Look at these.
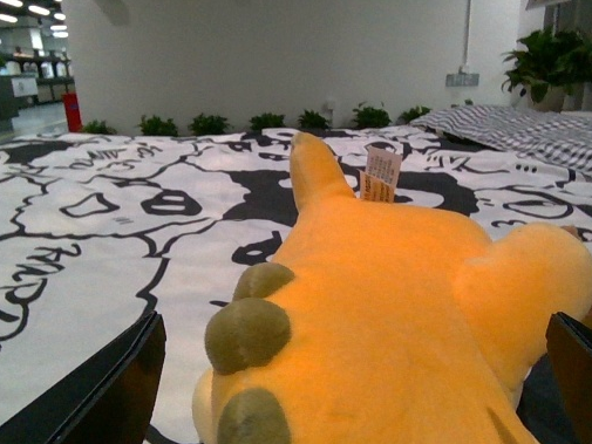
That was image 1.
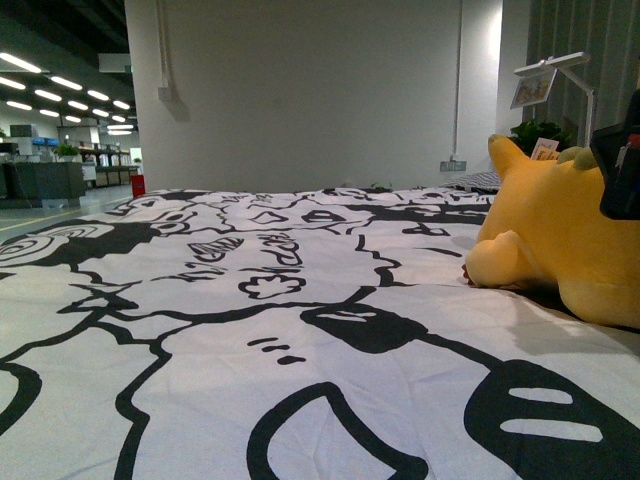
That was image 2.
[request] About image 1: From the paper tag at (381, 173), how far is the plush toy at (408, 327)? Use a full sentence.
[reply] The 3D distance between the paper tag at (381, 173) and the plush toy at (408, 327) comes to 14.7 cm.
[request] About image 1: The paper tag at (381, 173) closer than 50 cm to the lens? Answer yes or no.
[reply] yes
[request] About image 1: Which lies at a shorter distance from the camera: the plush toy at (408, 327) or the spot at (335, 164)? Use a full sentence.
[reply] Between the plush toy at (408, 327) and the spot at (335, 164), the lens is nearest to the plush toy at (408, 327).
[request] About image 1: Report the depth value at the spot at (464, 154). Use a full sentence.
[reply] The spot at (464, 154) has a depth from the camera of 91.6 cm.
